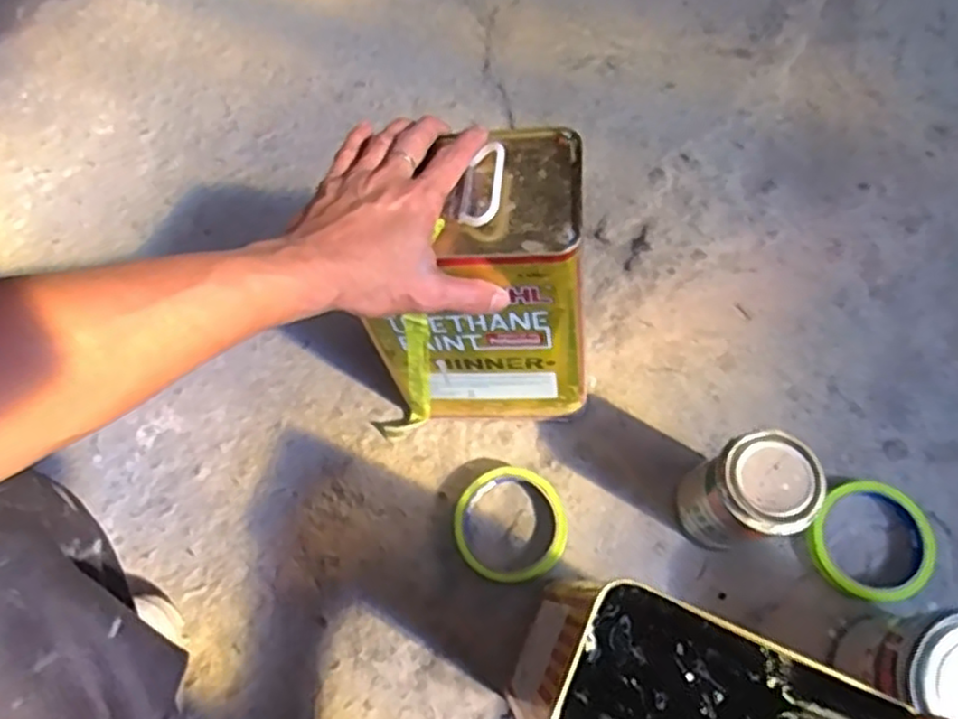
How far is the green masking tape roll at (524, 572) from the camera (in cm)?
59.6
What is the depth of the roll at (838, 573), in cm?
58.8
